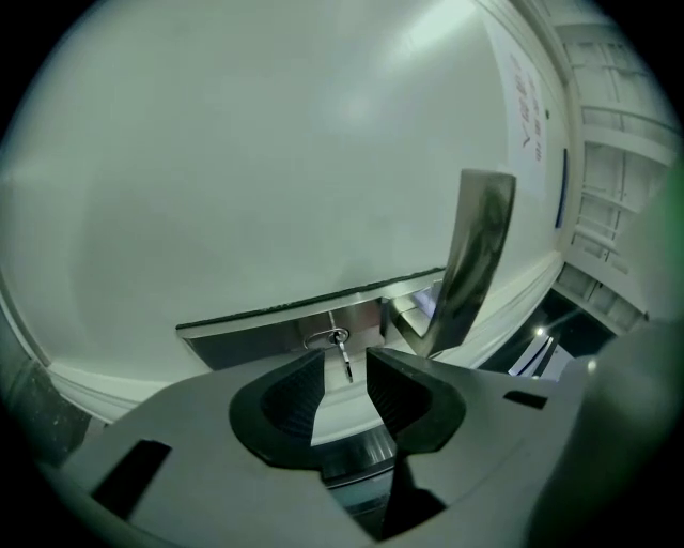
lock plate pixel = (289, 330)
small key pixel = (343, 352)
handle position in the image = (476, 258)
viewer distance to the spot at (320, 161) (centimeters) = 8.5
